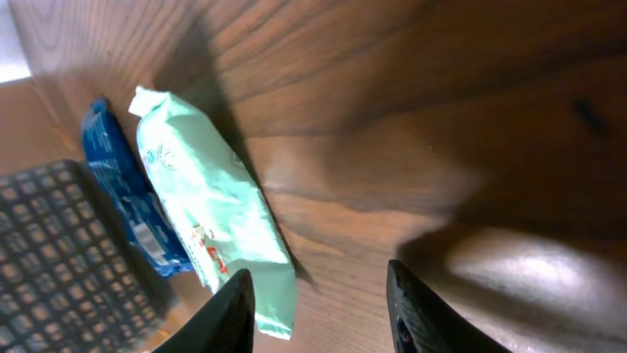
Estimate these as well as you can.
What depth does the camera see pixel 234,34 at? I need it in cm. 10 cm.
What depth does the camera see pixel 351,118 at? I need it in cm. 8 cm.
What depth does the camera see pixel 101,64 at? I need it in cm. 24 cm.
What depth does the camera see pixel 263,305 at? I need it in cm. 14 cm.
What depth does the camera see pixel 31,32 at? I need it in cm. 42 cm.
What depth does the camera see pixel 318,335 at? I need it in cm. 17 cm.
